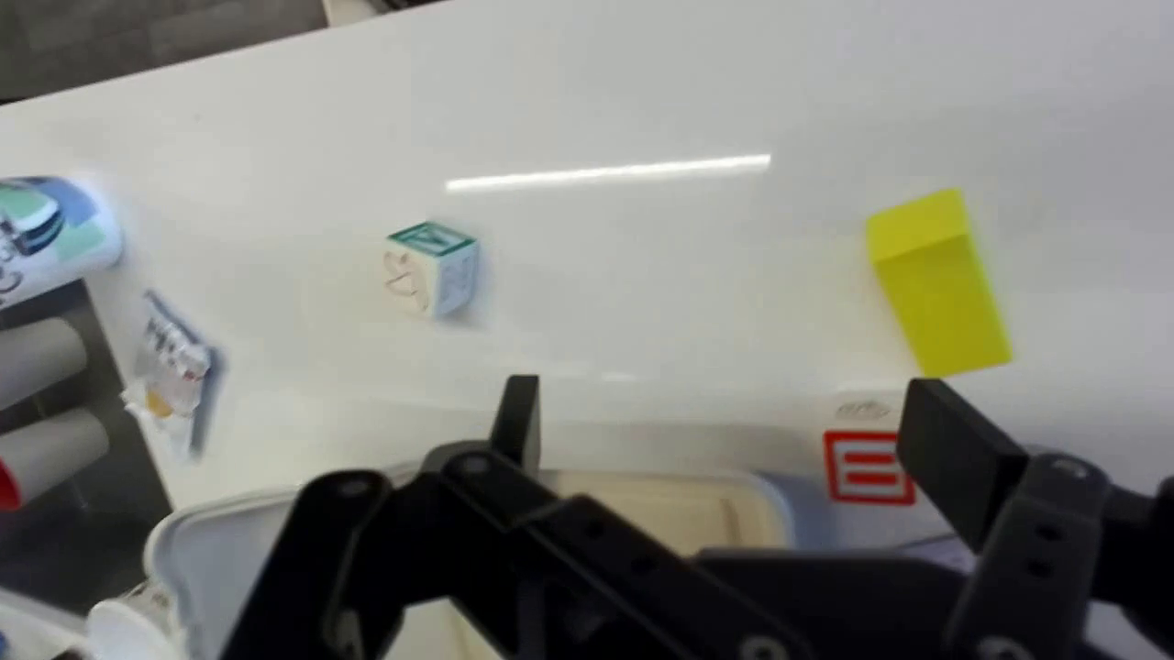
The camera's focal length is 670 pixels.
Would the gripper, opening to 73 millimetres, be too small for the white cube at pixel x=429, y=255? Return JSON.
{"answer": false}

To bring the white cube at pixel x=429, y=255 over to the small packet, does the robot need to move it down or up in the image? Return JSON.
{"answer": "down"}

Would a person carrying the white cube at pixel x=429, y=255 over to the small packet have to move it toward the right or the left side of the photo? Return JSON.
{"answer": "left"}

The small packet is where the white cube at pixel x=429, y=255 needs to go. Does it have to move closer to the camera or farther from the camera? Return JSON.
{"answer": "farther"}

